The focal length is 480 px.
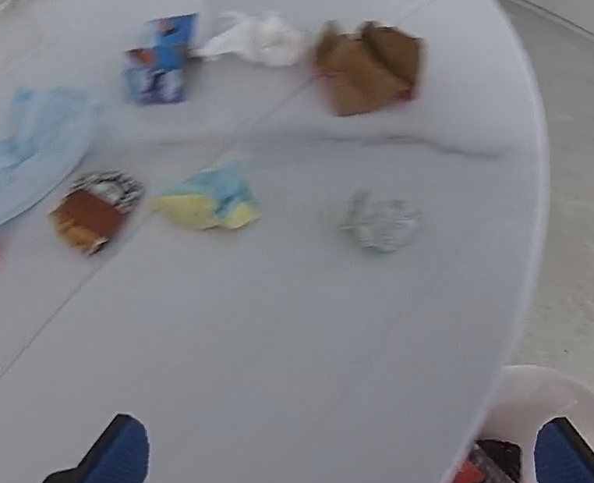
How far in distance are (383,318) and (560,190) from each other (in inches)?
45.73

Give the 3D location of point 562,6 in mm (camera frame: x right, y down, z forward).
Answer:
(1019, -975, 1538)

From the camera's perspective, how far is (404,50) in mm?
318

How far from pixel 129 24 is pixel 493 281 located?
0.444 meters

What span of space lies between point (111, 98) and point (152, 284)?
201 millimetres

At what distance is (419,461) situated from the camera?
216 mm

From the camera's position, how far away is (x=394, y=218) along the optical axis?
0.268m

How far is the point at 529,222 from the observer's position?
282 mm

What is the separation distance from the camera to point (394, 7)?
0.424 metres

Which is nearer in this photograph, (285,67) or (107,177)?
(107,177)

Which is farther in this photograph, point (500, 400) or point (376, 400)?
point (500, 400)

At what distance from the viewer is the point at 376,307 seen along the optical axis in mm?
263

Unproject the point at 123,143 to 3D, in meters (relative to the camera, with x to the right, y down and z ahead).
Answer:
(-0.138, -0.080, 0.359)

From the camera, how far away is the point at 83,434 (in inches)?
9.48

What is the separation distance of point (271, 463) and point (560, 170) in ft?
4.261

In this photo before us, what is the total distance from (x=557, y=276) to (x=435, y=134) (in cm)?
91.3

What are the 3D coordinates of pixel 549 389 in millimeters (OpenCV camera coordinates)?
(278, 160, 459)

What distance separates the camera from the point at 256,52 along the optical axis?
0.373 m

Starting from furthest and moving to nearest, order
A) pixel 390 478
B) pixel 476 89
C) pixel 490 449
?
pixel 490 449, pixel 476 89, pixel 390 478

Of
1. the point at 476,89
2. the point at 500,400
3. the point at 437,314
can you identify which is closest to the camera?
the point at 437,314

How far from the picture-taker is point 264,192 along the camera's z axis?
31.4 cm

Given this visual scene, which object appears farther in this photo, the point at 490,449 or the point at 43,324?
the point at 490,449

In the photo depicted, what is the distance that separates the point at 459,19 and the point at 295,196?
0.858ft
